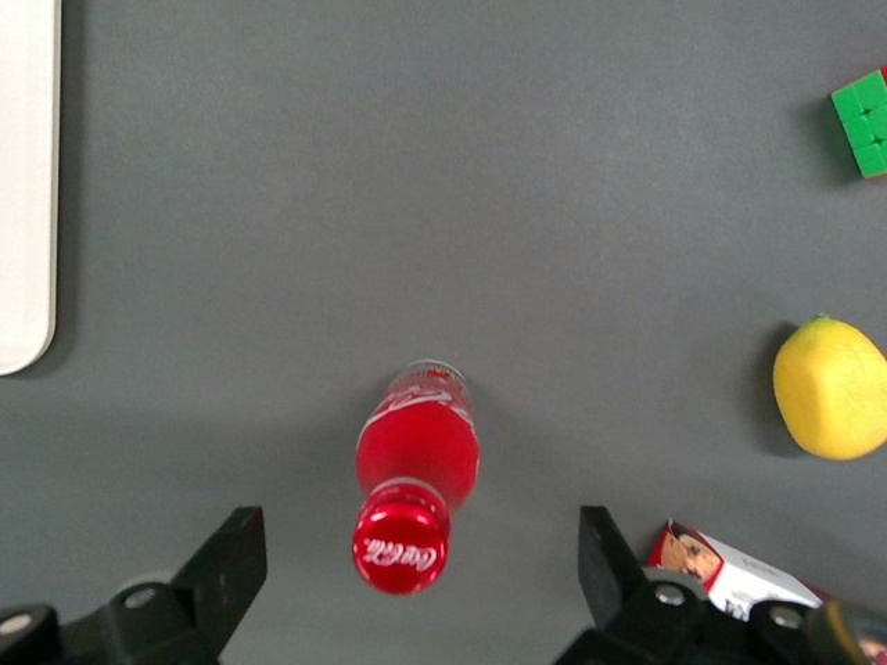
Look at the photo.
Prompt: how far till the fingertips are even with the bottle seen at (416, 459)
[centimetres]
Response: roughly 4.0 cm

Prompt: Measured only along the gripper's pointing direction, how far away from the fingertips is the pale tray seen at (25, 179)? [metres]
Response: roughly 0.167 m

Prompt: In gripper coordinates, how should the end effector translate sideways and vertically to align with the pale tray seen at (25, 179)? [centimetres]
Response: 23.7 cm left / 12.2 cm up

